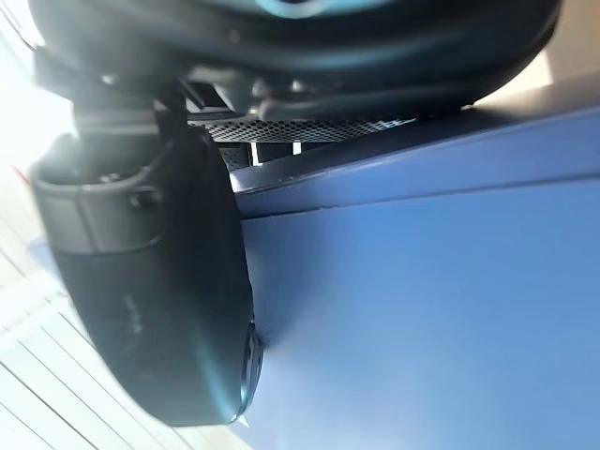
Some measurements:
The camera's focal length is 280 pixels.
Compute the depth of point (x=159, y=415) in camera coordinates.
0.064 m.

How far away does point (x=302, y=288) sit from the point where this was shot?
I'd estimate 0.077 m.

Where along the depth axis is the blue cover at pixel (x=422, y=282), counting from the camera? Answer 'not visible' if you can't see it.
The blue cover at pixel (x=422, y=282) sits about 0.057 m away.

